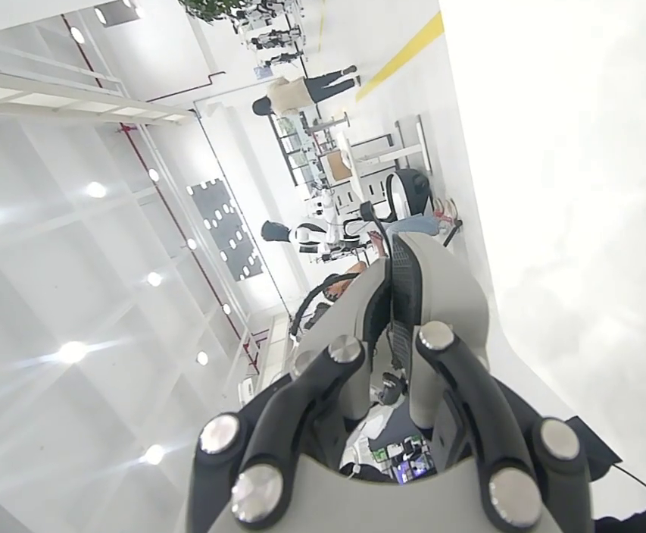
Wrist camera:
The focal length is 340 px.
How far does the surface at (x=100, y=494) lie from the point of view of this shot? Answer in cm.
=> It's 426.2cm away.
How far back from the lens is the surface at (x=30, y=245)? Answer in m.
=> Its depth is about 4.546m.
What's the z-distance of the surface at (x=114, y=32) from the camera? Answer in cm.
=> It's about 610.0cm away.
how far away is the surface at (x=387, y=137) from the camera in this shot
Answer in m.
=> About 3.487m.
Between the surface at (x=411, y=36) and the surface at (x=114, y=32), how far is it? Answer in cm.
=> Roughly 598.3cm.
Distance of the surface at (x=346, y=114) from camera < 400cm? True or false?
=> false
